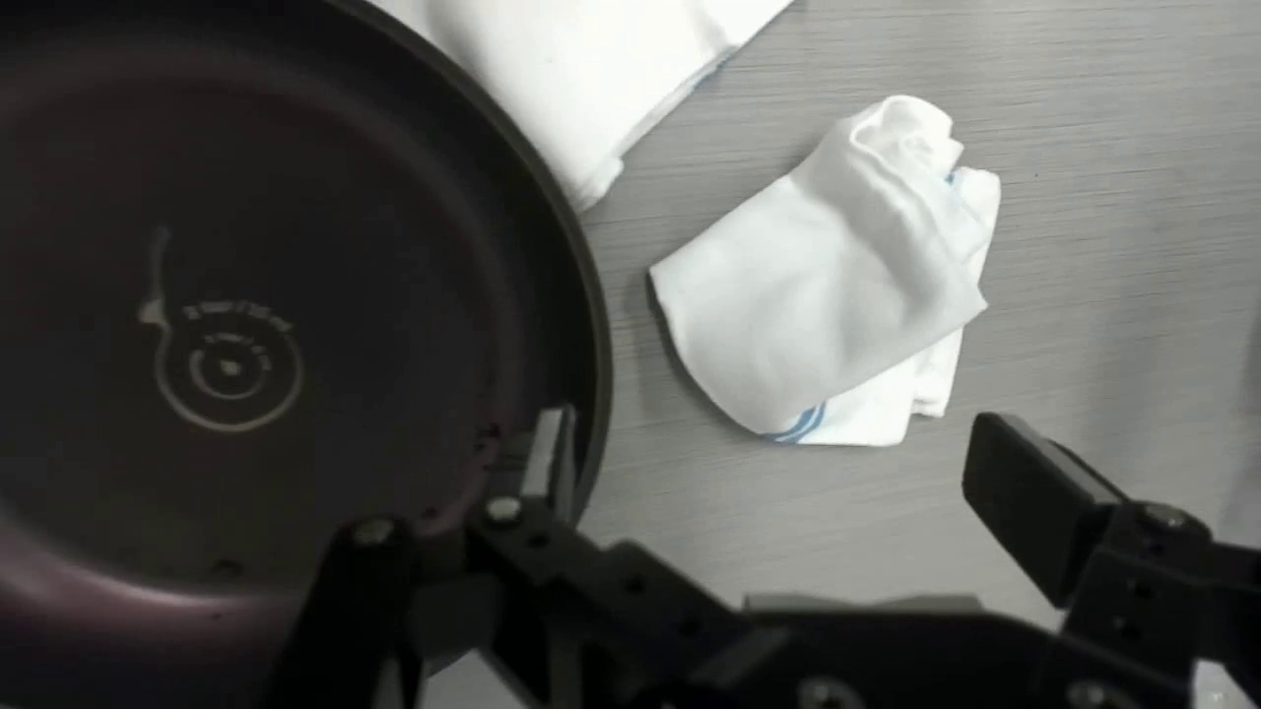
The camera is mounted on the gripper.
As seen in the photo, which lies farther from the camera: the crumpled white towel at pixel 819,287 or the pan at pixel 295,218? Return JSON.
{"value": "crumpled white towel"}
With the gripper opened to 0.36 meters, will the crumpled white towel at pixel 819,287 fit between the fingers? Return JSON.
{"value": true}
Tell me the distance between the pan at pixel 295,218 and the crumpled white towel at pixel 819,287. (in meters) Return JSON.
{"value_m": 0.242}
